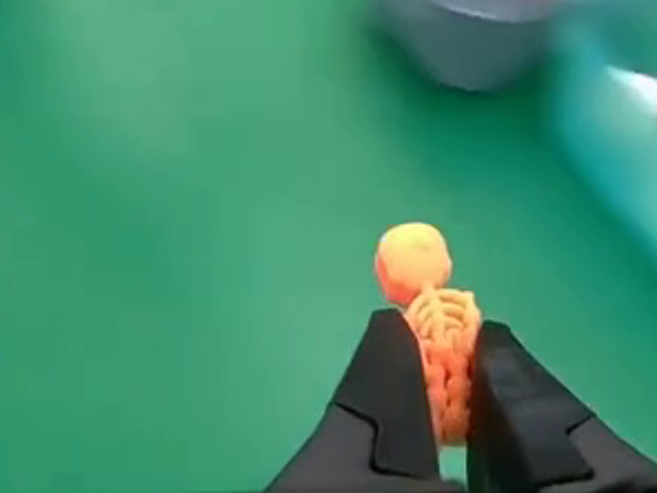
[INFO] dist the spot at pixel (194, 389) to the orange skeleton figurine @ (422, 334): 201 mm
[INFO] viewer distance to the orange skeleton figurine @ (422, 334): 99 mm
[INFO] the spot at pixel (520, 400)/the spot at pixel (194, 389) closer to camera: the spot at pixel (520, 400)
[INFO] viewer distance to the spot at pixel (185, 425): 278 mm
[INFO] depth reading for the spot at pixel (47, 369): 288 mm
